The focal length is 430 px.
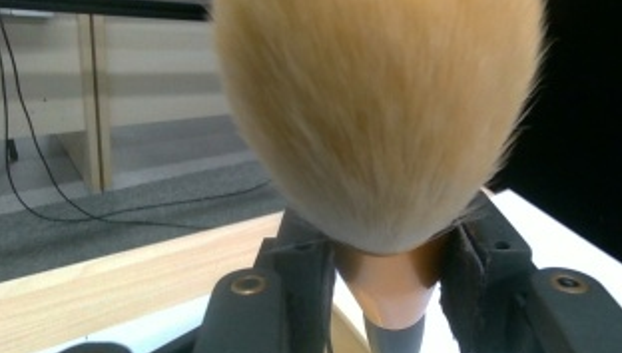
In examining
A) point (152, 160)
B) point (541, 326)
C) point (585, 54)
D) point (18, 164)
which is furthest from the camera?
point (152, 160)

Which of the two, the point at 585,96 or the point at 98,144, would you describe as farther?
the point at 98,144

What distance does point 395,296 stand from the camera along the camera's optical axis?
0.292 feet

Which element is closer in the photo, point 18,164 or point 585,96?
point 585,96

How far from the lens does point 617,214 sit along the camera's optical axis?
40.62 inches

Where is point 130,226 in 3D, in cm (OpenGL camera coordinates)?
(-56.0, -15.6, -139.1)

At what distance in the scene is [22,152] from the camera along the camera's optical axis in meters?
1.57

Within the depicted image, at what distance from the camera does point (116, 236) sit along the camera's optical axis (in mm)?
1343

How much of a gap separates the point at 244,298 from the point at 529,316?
0.05 m

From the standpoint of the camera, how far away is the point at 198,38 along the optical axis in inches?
55.80

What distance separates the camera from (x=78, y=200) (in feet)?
4.73

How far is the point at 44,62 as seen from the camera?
117.8 cm

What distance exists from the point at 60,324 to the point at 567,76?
3.865ft

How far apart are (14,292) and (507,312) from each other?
41.2 centimetres

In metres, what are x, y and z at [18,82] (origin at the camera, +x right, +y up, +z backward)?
(-0.739, 0.237, -1.158)

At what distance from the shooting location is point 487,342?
0.08m

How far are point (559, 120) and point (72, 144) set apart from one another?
1.50 metres

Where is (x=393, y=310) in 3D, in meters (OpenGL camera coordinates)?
(0.018, -0.029, -0.091)

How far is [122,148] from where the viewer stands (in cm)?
172.3

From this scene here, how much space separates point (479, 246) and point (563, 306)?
0.057 ft

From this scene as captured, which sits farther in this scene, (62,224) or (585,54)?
(62,224)

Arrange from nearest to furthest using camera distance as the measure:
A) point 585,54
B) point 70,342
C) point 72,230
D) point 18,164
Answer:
point 70,342 < point 585,54 < point 72,230 < point 18,164

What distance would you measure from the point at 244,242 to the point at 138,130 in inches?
60.89
